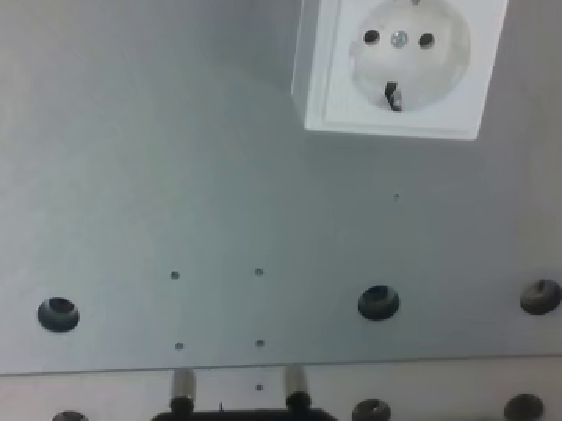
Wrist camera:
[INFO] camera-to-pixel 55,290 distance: 404 mm
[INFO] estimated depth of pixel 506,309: 422 mm
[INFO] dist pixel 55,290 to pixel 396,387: 162 mm
